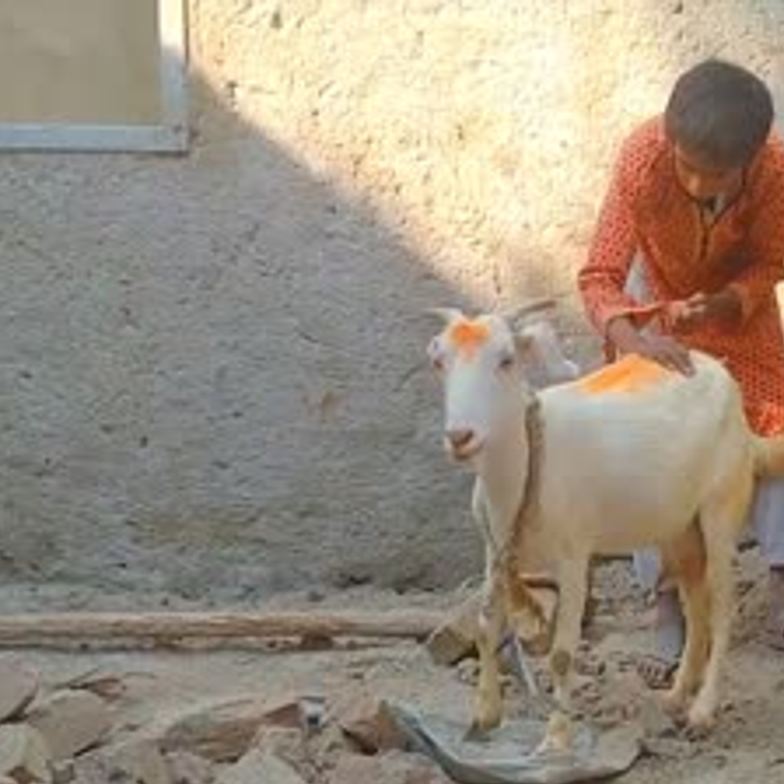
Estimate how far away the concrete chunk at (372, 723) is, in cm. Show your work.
Edge pixels: (338, 727), (401, 727)
Real span ≈ 13.4 cm
Span in pixels = 401 - 338 = 63 px
Focal length ≈ 1970 px
Depth = focal length * real span / span in pixels = 1970 * 13.4 / 63 = 419.0 cm
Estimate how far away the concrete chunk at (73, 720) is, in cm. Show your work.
Edge pixels: (47, 752), (108, 701)
Real span ≈ 16.7 cm
Span in pixels = sqrt((108 - 47)^2 + (752 - 701)^2) = 80 px
Depth = focal length * real span / span in pixels = 1970 * 16.7 / 80 = 411.2 cm
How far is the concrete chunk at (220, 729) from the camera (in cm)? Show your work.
Edge pixels: (158, 743), (302, 713)
Real span ≈ 30.7 cm
Span in pixels = sqrt((302 - 158)^2 + (743 - 713)^2) = 147 px
Depth = focal length * real span / span in pixels = 1970 * 30.7 / 147 = 411.4 cm
